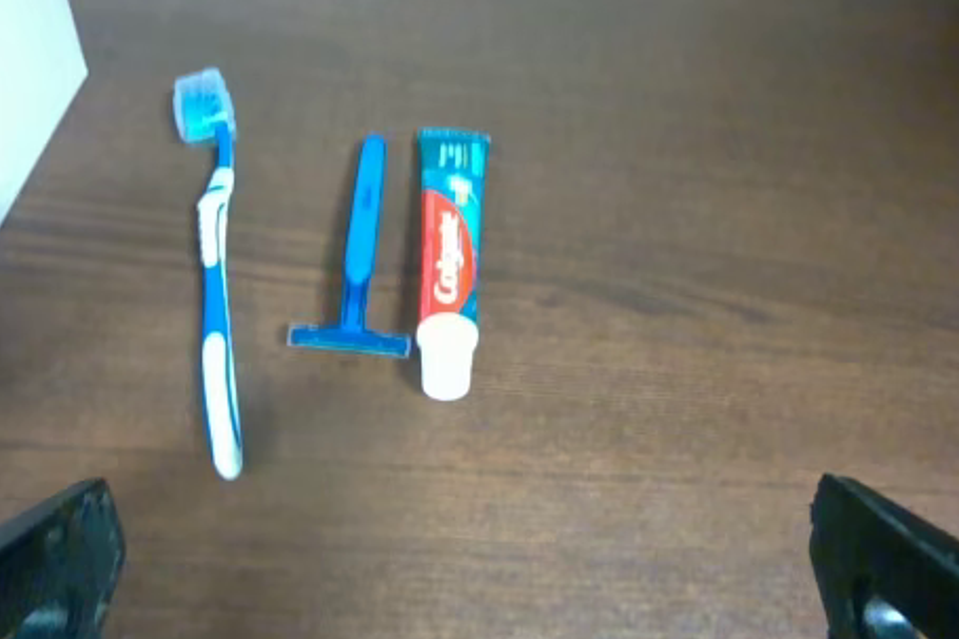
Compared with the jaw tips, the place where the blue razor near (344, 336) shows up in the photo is higher.
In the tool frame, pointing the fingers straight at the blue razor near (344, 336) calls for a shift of 0.039 m left and 0.056 m down.
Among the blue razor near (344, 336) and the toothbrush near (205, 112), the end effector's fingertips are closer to the blue razor.
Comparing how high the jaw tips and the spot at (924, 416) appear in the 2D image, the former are lower.
